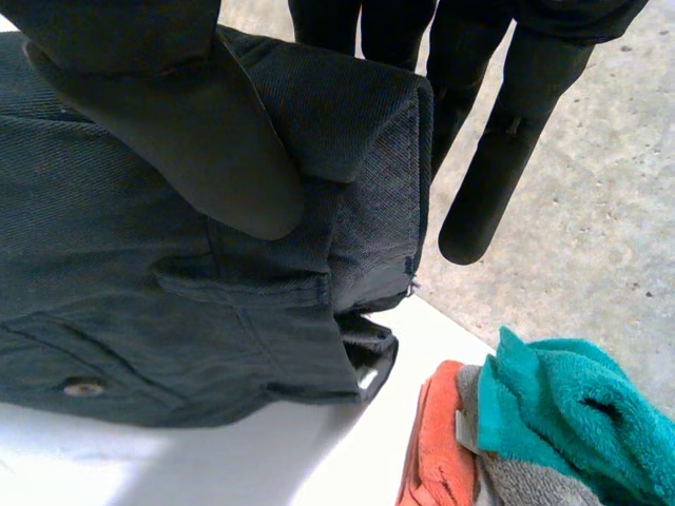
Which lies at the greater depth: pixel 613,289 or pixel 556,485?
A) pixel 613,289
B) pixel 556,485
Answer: A
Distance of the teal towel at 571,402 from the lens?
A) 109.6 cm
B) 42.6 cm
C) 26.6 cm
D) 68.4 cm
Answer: C
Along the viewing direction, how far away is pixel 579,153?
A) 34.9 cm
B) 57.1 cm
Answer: B
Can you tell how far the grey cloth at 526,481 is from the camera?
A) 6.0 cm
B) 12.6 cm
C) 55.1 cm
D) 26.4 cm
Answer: D
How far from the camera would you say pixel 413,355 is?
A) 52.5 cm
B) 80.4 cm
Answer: A
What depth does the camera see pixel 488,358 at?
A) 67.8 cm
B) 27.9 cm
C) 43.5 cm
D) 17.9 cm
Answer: C
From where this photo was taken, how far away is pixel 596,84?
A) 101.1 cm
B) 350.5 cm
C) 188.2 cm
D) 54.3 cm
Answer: D
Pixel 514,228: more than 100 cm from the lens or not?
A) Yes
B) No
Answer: B
